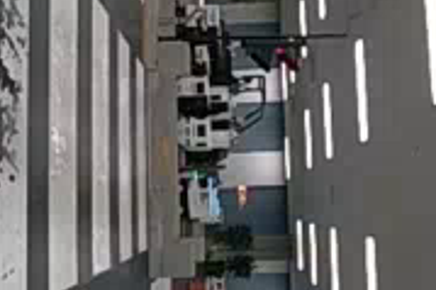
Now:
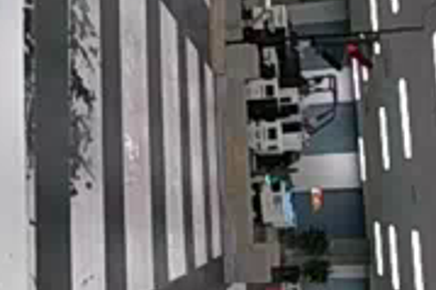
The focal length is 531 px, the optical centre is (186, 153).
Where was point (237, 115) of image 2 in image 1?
[167, 112]
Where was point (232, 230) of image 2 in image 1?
[158, 225]
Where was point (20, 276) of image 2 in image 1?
out of view
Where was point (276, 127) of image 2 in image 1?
[205, 125]
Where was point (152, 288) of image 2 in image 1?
[75, 283]
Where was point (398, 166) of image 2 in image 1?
[320, 166]
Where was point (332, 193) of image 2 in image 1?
[258, 191]
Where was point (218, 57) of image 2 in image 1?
[149, 52]
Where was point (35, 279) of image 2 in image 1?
out of view
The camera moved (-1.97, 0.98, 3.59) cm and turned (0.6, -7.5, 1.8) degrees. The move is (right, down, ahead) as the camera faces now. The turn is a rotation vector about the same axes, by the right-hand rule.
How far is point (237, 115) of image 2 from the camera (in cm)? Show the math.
Same point in image 1: (167, 112)
Lens distortion: small
With the camera's turn undone = (167, 112) rotated by (-0.6, 7.5, -1.8) degrees = (235, 117)
Shift in x = 235 − 237 = -2 px, too small to triangulate
Depth by eye ≈ 757.2 cm
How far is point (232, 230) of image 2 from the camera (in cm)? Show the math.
Same point in image 1: (158, 225)
Lens distortion: small
With the camera's turn undone = (158, 225) rotated by (-0.6, 7.5, -1.8) degrees = (230, 231)
Shift in x = 230 − 232 = -2 px, too small to triangulate
Depth by eye ≈ 674.5 cm
